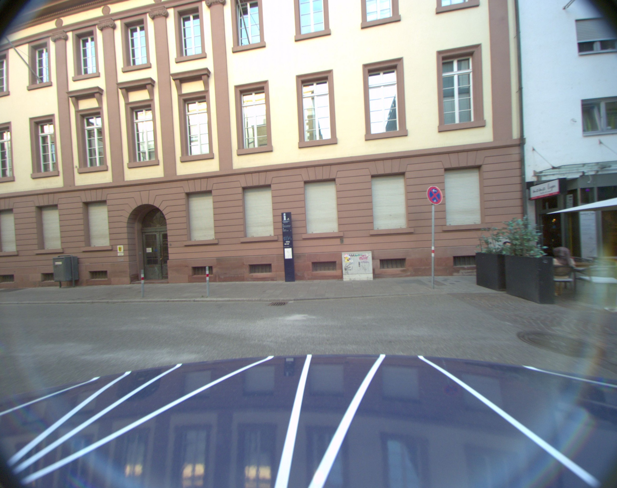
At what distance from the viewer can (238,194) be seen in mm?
9226

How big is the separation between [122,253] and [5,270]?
7.05 meters

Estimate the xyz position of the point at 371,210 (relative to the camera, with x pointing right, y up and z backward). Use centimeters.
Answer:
(243, 140, -848)

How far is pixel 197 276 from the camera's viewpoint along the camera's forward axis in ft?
32.1

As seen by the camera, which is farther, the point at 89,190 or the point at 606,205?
the point at 89,190

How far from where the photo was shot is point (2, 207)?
11.0m

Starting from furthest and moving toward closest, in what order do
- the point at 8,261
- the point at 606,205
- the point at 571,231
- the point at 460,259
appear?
the point at 8,261 → the point at 571,231 → the point at 460,259 → the point at 606,205

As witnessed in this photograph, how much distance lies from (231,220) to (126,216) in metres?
5.22

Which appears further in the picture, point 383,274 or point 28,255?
point 28,255

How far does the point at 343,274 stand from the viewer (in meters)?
8.33

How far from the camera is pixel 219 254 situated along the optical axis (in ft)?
31.0

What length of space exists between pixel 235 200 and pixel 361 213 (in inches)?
210

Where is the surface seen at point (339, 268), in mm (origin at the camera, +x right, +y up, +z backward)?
(1201, -878, -8652)

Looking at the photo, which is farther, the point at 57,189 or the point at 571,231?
the point at 57,189

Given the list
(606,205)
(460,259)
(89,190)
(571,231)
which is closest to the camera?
(606,205)

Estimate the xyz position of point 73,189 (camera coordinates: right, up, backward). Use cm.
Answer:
(-1127, 272, -1034)

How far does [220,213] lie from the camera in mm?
9381

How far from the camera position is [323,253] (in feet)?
28.9

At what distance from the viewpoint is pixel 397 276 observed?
27.6 ft

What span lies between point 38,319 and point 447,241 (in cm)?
1325

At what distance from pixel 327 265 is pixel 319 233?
1.33m

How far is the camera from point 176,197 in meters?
9.68

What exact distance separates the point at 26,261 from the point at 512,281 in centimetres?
2013
